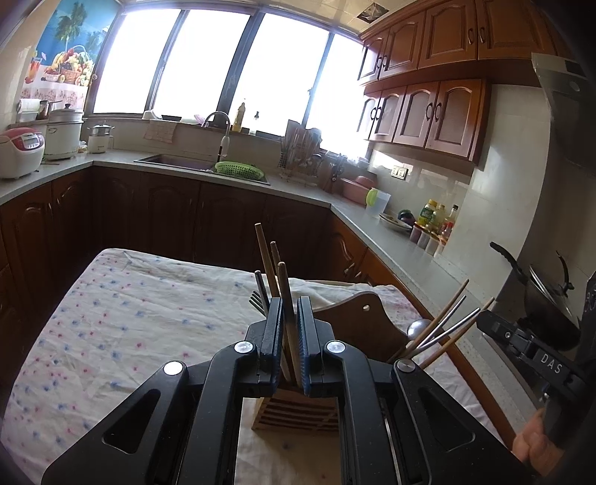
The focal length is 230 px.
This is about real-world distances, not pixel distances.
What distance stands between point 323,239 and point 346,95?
52.72 inches

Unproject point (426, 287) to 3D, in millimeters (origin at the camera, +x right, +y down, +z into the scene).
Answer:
(404, 121, 569)

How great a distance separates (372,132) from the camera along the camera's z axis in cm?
137.4

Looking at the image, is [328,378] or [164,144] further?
[164,144]

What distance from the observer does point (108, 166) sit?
0.924 m

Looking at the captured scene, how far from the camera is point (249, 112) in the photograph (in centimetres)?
149.4

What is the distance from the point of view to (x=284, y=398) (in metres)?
0.164

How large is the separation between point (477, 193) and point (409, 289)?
51.6 centimetres

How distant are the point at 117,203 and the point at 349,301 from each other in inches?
52.47

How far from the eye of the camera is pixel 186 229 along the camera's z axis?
117.5 centimetres

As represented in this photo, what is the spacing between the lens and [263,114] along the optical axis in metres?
1.602

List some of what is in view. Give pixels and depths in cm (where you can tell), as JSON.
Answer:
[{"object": "brown wooden chopstick", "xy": [287, 298]}, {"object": "slatted wooden utensil holder", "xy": [298, 414], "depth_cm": 17.7}]

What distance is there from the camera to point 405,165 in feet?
4.668

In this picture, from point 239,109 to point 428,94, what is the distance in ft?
4.027

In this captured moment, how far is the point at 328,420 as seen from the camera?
18.2 cm

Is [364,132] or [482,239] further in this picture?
[364,132]

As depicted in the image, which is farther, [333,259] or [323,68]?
[323,68]

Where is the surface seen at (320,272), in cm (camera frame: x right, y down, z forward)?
(18.0, 14.7, 121.7)
